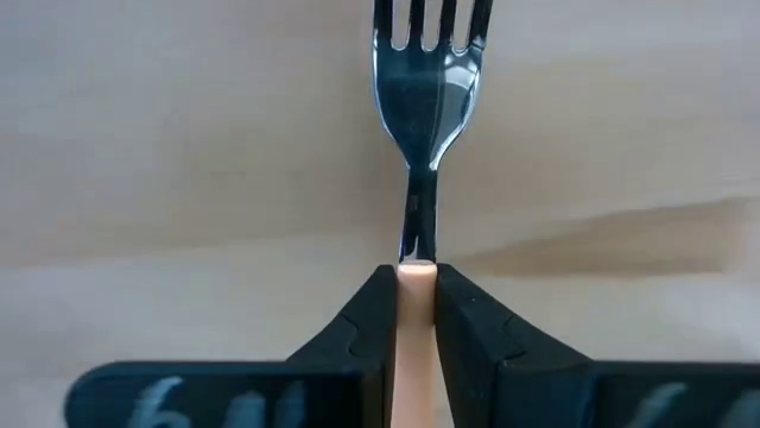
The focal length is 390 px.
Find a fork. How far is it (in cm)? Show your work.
Pixel: (429, 82)
Edges: (432, 48), (432, 260)
Size in pixels = 260 - 48 = 212 px
True size ≈ 5.0 cm
Depth = focal length · true size / size in pixels = 390 · 5.0 / 212 = 9.2 cm
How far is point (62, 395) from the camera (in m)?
0.144
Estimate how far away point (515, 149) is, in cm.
11.2
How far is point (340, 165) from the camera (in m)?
0.110
